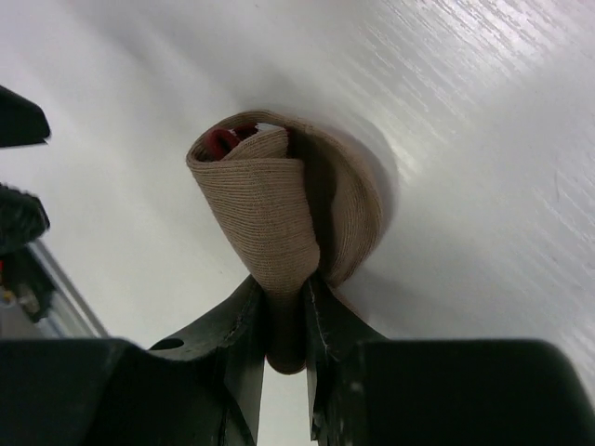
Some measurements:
The spot at pixel x=435, y=325 lies at a distance from the tan-brown sock seen at x=279, y=200 of about 76 millimeters.
Along the camera's viewing axis, the spot at pixel x=260, y=190 is 112 millimeters out.
Measured from the camera, the tan-brown sock seen at x=279, y=200 is 115 millimeters away.
By my estimate, the spot at pixel x=258, y=32 is 140 millimeters from the camera.
